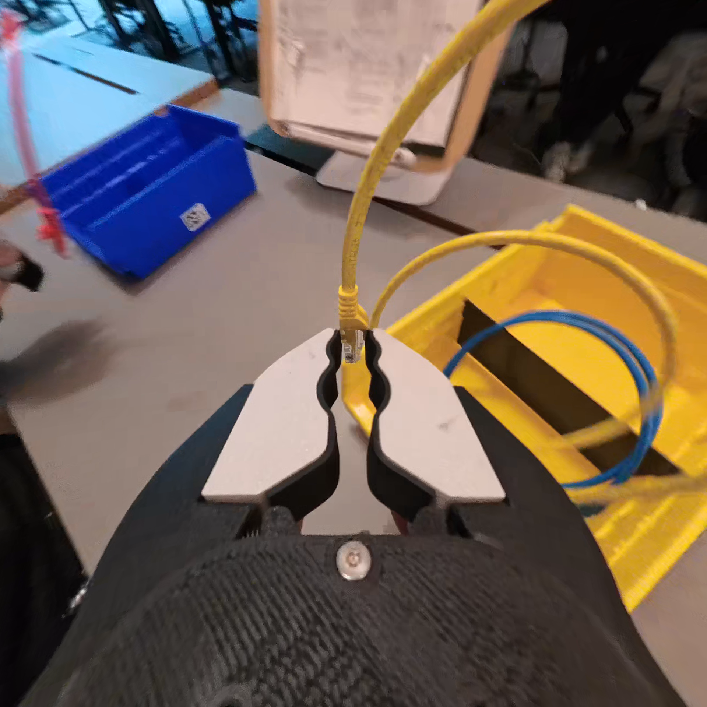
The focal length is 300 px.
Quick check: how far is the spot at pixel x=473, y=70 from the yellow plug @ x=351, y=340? 364 millimetres
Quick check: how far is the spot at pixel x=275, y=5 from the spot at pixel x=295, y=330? 428 millimetres
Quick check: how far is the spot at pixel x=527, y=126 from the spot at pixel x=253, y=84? 2328 millimetres
